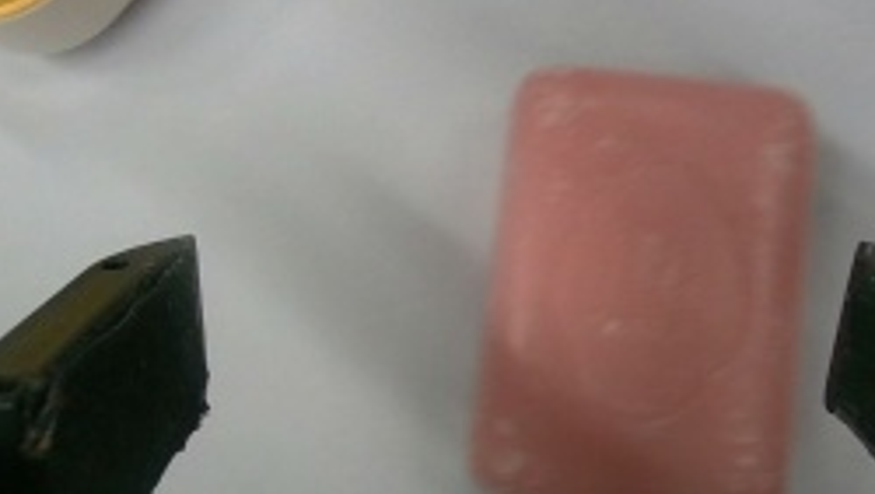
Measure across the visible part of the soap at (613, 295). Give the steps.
Real size ≈ 5.1 cm
Opposite edges: (493, 282), (799, 317)
Size in pixels = √((799 − 493)² + (317 − 282)²) = 308 px
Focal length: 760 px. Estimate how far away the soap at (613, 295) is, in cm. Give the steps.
Distance = focal length × real size / size in pixels = 760 × 5.1 / 308 = 12.6 cm
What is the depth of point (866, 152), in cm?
15.7
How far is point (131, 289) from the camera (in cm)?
7.7
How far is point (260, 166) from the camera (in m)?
0.168
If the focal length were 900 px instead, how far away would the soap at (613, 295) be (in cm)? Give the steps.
Distance = focal length × real size / size in pixels = 900 × 5.1 / 308 = 14.9 cm
